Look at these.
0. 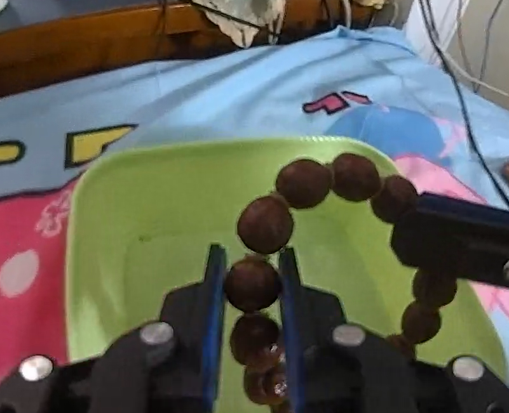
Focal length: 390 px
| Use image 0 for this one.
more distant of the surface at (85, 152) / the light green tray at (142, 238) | surface at (85, 152) |
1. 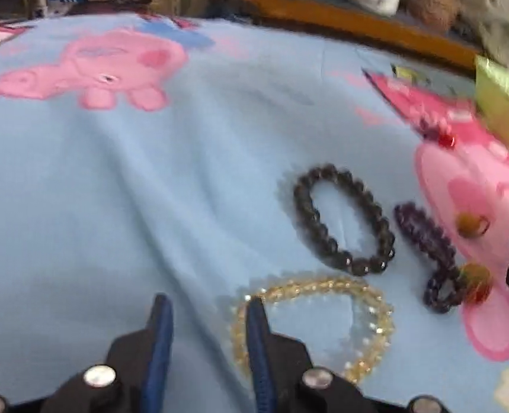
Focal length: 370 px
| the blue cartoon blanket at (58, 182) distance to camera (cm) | 17.2 |
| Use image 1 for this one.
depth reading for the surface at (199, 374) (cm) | 11.9 |
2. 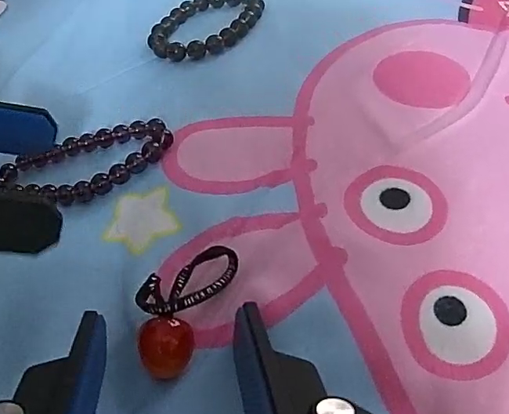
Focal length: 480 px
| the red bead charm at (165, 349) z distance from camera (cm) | 11.6 |
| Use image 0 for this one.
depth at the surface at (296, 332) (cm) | 8.2 |
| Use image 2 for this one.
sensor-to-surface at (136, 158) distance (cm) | 17.1 |
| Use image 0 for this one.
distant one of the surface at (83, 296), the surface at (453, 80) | surface at (453, 80) |
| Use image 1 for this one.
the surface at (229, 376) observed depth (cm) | 12.0 |
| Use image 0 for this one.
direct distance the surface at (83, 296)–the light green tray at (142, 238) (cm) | 7.4 |
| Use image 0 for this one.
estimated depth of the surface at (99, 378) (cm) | 6.4 |
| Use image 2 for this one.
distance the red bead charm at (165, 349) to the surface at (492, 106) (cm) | 16.1 |
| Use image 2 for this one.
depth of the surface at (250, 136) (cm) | 18.0 |
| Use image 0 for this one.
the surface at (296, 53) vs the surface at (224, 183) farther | surface at (296, 53) |
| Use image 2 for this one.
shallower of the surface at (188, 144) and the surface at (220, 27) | surface at (188, 144) |
